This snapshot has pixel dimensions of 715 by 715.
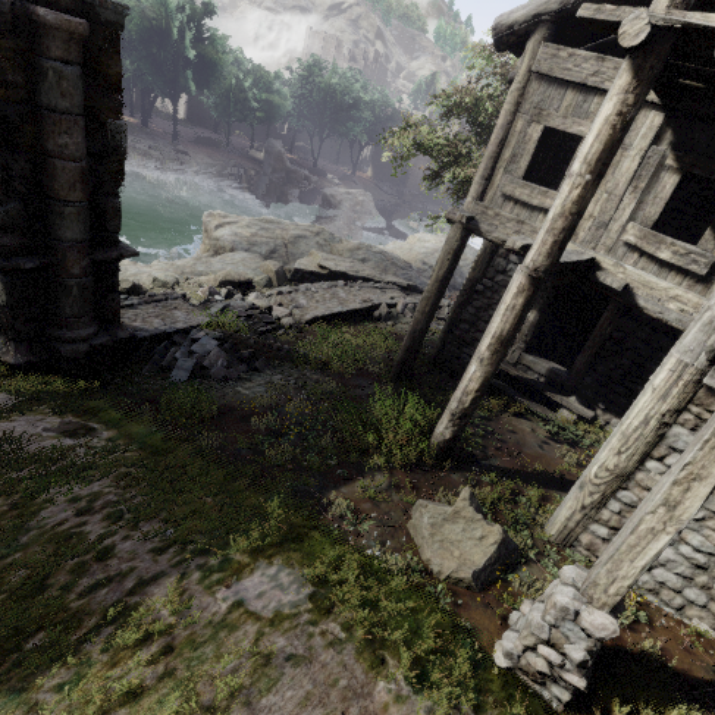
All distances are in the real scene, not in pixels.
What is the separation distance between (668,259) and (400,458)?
5.34 m

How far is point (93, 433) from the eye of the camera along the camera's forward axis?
6.87 meters

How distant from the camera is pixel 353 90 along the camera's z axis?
5699 cm

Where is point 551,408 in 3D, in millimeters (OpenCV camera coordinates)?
(4790, 1289, 11306)

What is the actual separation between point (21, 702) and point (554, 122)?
10.0m

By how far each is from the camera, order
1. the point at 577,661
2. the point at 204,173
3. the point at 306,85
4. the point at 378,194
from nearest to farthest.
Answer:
the point at 577,661
the point at 204,173
the point at 306,85
the point at 378,194

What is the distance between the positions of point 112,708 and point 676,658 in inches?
232

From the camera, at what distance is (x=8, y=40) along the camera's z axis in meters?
6.63

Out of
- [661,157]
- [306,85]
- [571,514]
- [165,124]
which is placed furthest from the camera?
[306,85]

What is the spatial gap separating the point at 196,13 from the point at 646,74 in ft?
155

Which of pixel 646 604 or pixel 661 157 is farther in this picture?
pixel 661 157

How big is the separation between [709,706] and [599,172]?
6063mm

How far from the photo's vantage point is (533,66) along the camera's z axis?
8.15 metres

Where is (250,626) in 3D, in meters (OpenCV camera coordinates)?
(-1.02, 2.57, 4.40)

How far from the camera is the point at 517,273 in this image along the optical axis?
258 inches

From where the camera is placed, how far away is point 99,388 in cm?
833

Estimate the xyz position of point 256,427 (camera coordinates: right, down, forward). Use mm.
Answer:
(-1772, 1264, 8321)

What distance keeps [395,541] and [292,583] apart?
1.62 m

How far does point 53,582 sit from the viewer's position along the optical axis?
457 centimetres

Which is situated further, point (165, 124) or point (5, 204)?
point (165, 124)

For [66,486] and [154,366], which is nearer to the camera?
[66,486]

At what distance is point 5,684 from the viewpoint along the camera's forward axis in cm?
368

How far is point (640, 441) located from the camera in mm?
5613
